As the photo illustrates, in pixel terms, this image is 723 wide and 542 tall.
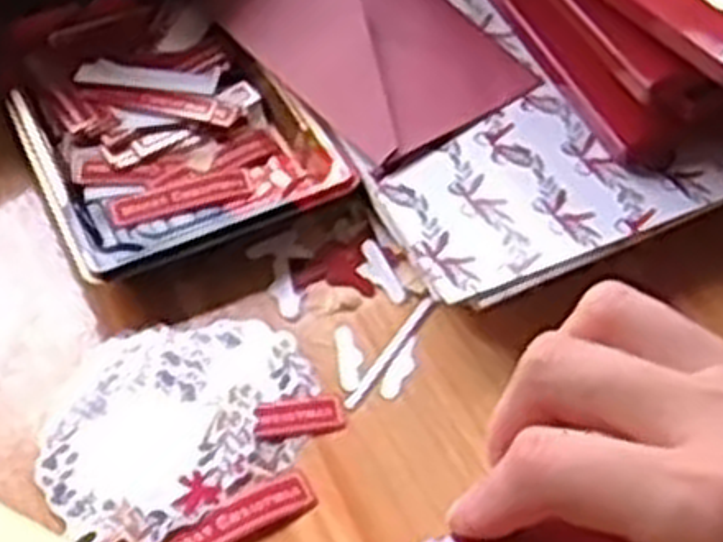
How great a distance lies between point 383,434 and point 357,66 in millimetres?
162

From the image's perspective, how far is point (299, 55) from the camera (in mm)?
534

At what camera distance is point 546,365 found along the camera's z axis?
30.0cm

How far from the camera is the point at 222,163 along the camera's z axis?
0.531m

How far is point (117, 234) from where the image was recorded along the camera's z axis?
1.675ft

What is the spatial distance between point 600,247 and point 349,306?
99mm

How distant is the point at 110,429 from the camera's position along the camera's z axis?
0.451 meters

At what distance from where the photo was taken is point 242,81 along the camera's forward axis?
0.554 metres

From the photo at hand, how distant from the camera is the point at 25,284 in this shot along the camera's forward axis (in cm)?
49.7

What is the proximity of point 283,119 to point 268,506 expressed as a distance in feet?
0.602

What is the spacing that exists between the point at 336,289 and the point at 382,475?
82mm

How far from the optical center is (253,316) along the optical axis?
1.590 ft

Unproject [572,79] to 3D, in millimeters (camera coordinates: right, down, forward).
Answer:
(88, -80, 514)

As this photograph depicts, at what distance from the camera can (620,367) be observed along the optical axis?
0.294 m

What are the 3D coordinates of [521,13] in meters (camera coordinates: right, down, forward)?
(0.070, -0.112, 0.536)

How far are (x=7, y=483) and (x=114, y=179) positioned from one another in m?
0.139

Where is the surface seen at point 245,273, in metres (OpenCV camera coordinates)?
(-0.045, 0.000, 0.497)

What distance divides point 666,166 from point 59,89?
261 mm
